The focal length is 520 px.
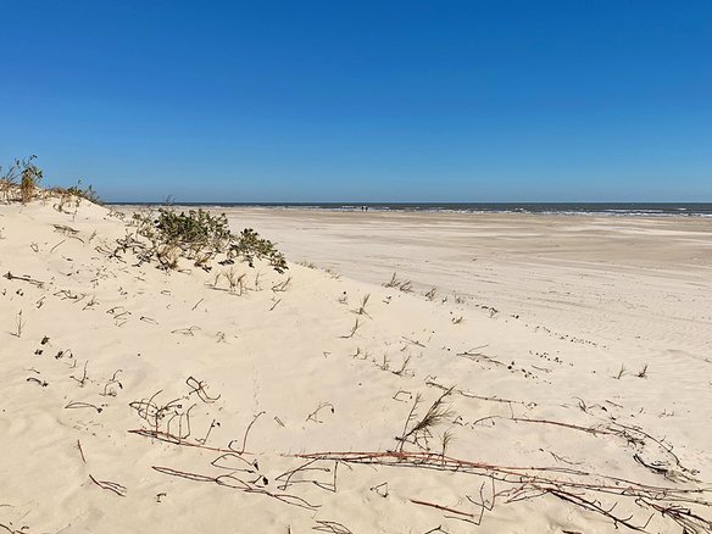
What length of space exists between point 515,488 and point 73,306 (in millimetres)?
4452

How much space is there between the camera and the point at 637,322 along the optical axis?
369 inches

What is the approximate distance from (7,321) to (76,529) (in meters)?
2.71

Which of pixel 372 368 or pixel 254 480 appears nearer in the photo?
pixel 254 480

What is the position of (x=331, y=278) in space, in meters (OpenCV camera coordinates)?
(-0.41, 0.20, 8.65)

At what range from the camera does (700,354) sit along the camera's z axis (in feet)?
24.4

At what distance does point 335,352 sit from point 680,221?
150 ft

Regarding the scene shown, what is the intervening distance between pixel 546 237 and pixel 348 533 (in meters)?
27.0

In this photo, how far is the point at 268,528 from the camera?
2897mm

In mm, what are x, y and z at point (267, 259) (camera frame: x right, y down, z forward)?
(-1399, -123, 8254)

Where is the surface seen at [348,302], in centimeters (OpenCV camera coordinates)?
(-11, 53, 752)

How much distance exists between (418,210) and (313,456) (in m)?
71.4

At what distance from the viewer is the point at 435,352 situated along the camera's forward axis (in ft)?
20.4

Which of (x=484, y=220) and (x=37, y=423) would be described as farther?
(x=484, y=220)

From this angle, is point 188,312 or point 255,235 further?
point 255,235

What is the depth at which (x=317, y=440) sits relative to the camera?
3.95 m

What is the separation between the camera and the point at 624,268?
16259 millimetres

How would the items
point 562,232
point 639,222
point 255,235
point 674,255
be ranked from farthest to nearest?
point 639,222, point 562,232, point 674,255, point 255,235

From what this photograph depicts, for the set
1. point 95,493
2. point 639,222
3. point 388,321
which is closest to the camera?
point 95,493

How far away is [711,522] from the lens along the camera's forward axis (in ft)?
10.4

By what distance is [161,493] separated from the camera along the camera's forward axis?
10.1 ft

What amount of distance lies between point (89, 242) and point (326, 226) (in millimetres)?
28061

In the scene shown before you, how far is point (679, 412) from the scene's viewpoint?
16.9 ft
